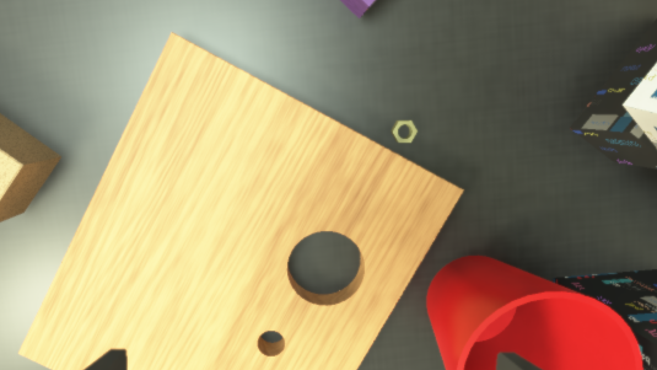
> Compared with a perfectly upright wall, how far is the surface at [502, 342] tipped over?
About 8°.
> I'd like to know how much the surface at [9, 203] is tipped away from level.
About 90°.
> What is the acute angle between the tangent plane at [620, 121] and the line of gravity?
About 0°.
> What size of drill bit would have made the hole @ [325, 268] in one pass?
About 47 millimetres.
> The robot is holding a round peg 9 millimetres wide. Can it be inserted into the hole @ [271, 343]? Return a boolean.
True
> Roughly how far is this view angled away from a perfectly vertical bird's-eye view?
About 10°.
